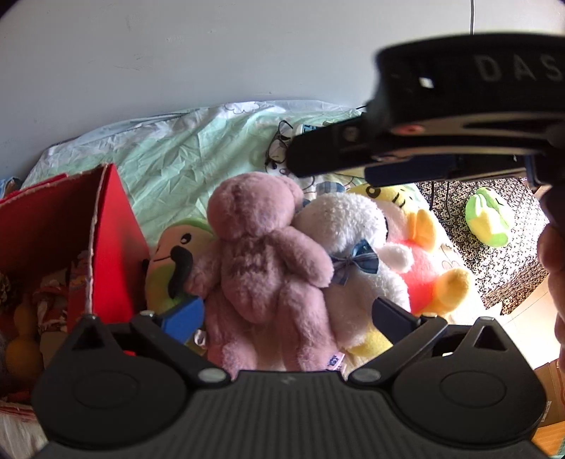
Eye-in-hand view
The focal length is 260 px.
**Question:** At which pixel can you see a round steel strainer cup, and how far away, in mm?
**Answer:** round steel strainer cup not found

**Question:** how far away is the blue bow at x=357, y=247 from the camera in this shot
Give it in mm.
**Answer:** 184 mm

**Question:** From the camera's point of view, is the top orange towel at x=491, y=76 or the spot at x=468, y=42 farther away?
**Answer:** not in this picture

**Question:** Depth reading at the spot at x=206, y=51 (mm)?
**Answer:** 392 mm

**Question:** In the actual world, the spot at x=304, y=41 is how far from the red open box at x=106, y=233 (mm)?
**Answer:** 495 mm

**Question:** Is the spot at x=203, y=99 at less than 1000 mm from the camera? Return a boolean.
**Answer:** true

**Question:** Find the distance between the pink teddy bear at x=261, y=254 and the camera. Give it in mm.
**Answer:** 166 mm

